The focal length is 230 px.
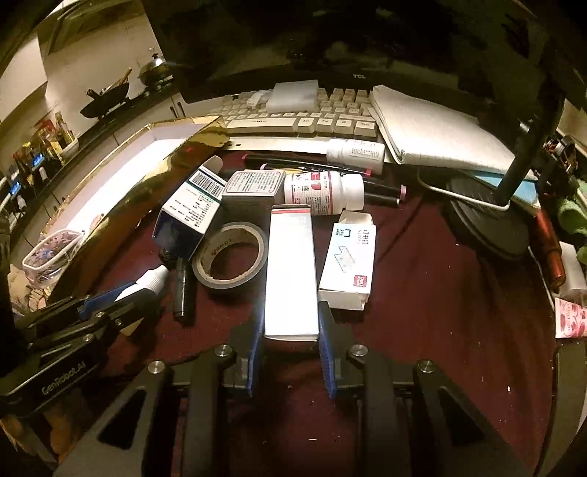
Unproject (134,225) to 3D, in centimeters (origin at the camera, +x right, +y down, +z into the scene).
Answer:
(-16.9, -2.5, 20.3)

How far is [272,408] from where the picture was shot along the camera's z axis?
101mm

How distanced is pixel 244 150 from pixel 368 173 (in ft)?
0.54

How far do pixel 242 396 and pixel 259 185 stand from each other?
0.14 meters

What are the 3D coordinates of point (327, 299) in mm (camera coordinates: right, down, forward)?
(21, 29, 125)

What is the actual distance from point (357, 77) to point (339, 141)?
0.16m

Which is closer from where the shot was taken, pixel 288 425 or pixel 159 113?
pixel 288 425

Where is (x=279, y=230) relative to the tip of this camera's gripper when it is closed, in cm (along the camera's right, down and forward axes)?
(-0.8, -4.8, 1.2)

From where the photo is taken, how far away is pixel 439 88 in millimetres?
209

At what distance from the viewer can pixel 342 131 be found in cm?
23.6

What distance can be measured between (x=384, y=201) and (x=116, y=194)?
0.36m

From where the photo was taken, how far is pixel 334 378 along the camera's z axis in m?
0.07

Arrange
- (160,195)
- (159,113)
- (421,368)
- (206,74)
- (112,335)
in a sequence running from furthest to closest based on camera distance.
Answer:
1. (159,113)
2. (206,74)
3. (160,195)
4. (112,335)
5. (421,368)

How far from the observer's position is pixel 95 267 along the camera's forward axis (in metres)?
0.17

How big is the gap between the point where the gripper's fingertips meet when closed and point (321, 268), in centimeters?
3.9

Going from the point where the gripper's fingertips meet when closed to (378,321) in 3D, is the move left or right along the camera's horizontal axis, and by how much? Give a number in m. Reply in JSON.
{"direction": "right", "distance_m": 0.052}

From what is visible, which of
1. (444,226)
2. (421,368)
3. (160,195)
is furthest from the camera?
(160,195)

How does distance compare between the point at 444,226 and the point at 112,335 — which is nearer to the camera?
the point at 112,335

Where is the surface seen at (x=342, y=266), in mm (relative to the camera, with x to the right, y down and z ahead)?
(31, 11, 129)

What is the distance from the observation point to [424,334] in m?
0.11

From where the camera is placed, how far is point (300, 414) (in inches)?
3.84

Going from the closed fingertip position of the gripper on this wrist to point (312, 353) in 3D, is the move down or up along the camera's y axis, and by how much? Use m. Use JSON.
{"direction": "down", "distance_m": 0.023}

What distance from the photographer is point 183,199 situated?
0.14m

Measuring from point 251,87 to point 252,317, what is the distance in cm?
38.6

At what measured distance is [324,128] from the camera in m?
0.24

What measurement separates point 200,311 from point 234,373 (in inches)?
3.47

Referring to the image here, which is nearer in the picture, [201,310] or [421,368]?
[421,368]
